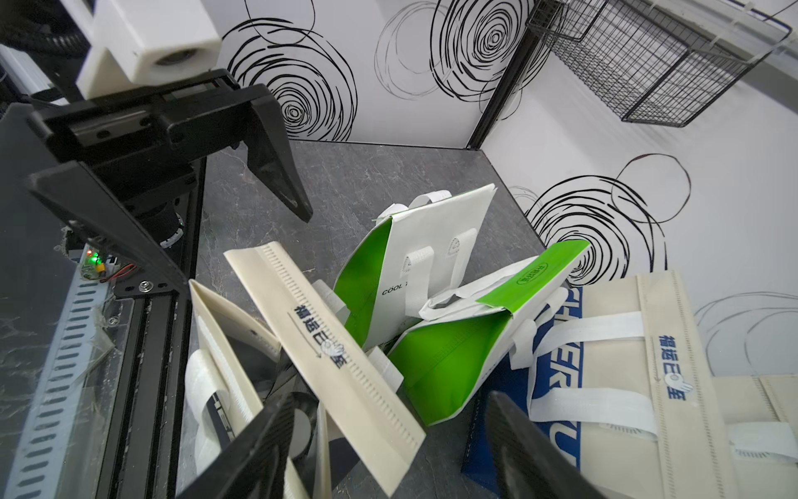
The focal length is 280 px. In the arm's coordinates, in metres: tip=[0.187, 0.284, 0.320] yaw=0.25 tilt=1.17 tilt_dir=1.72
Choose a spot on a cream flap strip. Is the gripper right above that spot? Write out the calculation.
Cream flap strip: pixel (375, 421)
Spot straight below the gripper: (374, 425)
Error right in the picture ≈ 0.000 m
Error up in the picture ≈ 0.001 m
Picture right, in the arm's axes = (cos(yaw), sin(yaw)) = (cos(0.25), sin(0.25)) = (0.969, 0.247)
Picture up, in the arm's axes = (-sin(yaw), cos(yaw)) = (-0.247, 0.969)
Move = error right × picture right + error up × picture up = 0.000 × (0.969, 0.247) + 0.001 × (-0.247, 0.969) = (0.000, 0.001) m
Goal = tip + move = (0.187, 0.284) + (0.000, 0.001) = (0.187, 0.285) m
Length of the move = √(0.000² + 0.001²) = 0.001 m
Lined up (within 0.02 m)? 0.001 < 0.02, so yes
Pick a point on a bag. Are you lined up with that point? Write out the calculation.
Bag: pixel (408, 262)
Spot straight below the gripper: (374, 425)
Error right in the picture ≈ 0.036 m
Error up in the picture ≈ 0.129 m
Picture right, in the arm's axes = (cos(yaw), sin(yaw)) = (cos(0.25), sin(0.25)) = (0.969, 0.247)
Picture up, in the arm's axes = (-sin(yaw), cos(yaw)) = (-0.247, 0.969)
Move = error right × picture right + error up × picture up = 0.036 × (0.969, 0.247) + 0.129 × (-0.247, 0.969) = (0.003, 0.134) m
Goal = tip + move = (0.187, 0.284) + (0.003, 0.134) = (0.190, 0.418) m
Length of the move = √(0.003² + 0.134²) = 0.134 m
Lined up (within 0.02 m)? 0.134 ≥ 0.02, so no
